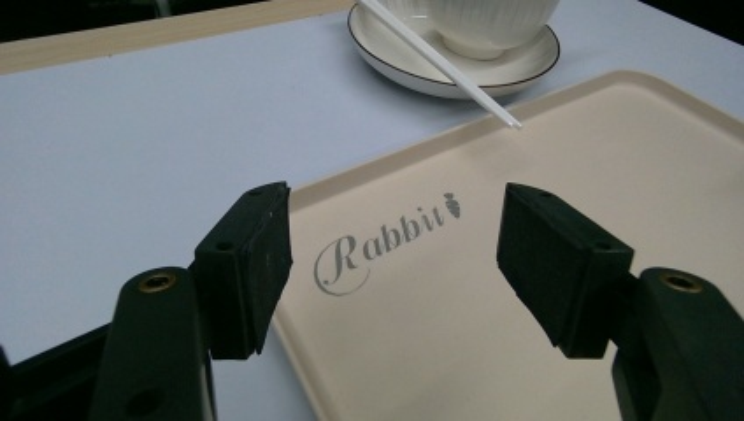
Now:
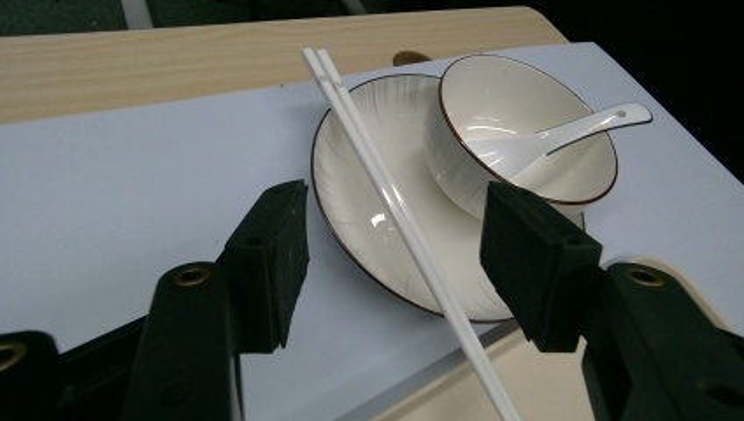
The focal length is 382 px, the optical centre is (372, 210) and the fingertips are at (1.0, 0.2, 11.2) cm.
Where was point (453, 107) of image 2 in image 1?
out of view
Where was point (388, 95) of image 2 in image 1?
[398, 1]
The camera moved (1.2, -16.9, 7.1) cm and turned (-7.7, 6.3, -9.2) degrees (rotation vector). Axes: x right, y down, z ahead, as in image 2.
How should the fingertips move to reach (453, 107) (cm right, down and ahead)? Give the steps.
Same point in image 1: out of view, so can't triangulate
Depth ~ 25.4 cm
Right of the camera = (x - centre x) * depth / focal length = (453 - 372) * 25.4 / 382 = 5.4 cm
Down from the camera = (y - centre y) * depth / focal length = (107 - 210) * 25.4 / 382 = -6.8 cm
From the fingertips = (right, down, depth) - fingertips = (5.4, -6.8, 25.4) - (1.0, 0.2, 11.2) = (4.4, -7.0, 14.2) cm
Would closing now pinch that exact spot? no
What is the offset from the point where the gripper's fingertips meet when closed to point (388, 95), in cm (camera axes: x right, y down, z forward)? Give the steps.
Same point in image 1: (398, 1)
Lens distortion: small
Without the rotation = (398, 1) rotated by (7.7, -6.3, 9.2) degrees = (397, -65)
Disparity in y = -65 - 95 = -160 px
Pixels from centre = -65 - 210 = -275 px
Depth = (focal length * move down - pixels from centre * move ahead) / disparity = (382 * (-16.9) - (-275) * 7.1) / (-160) = (-6455.8 - (-1952.5)) / (-160) = -4503.3 / (-160) = 28.1 cm
Right of the camera = (x - centre x) * depth / focal length = (388 - 372) * 28.1 / 382 = 1.2 cm
Down from the camera = (y - centre y) * depth / focal length = (95 - 210) * 28.1 / 382 = -8.5 cm
From the fingertips = (right, down, depth) - fingertips = (1.2, -8.5, 28.1) - (1.0, 0.2, 11.2) = (0.2, -8.7, 16.9) cm
Would closing now pinch that exact spot? no
